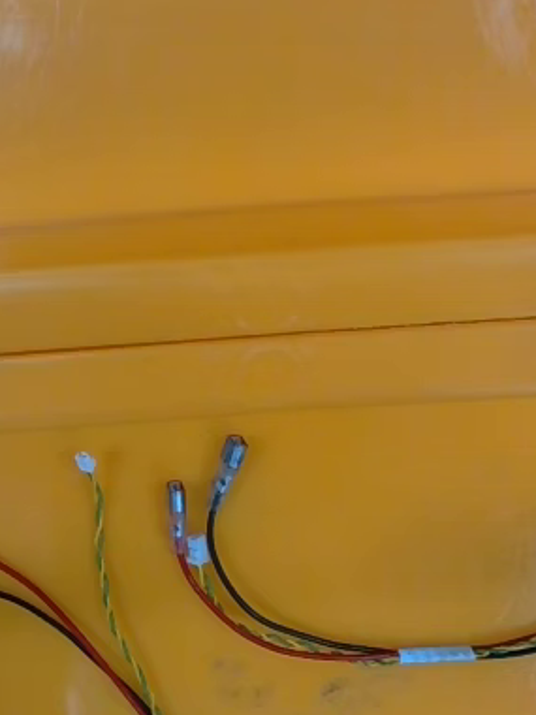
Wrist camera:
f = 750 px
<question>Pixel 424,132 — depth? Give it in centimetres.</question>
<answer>19.1</answer>
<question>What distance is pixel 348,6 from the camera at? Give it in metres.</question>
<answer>0.184</answer>
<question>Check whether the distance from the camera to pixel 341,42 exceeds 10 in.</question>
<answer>no</answer>
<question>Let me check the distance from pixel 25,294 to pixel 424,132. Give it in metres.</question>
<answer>0.108</answer>
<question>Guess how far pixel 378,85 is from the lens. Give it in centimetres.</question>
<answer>18.8</answer>
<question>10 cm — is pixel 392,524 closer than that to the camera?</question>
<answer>no</answer>
